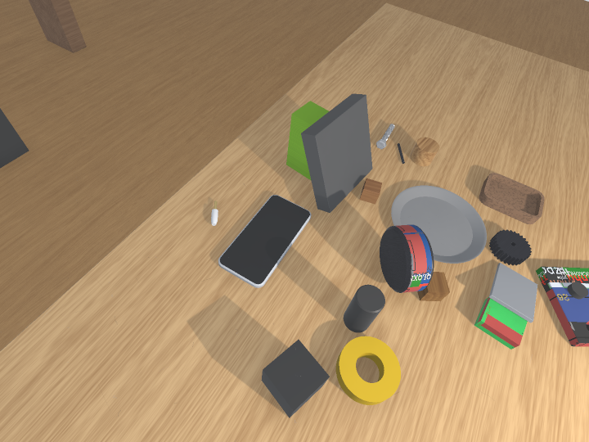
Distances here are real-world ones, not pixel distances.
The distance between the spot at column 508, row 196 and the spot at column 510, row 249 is 125 mm.
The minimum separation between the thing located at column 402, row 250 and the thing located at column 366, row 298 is 39 mm.
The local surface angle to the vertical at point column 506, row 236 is 90 degrees.
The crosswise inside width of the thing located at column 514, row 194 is 59 mm.
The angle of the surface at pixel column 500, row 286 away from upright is 76 degrees.
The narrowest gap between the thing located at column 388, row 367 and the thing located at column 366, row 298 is 10 mm.
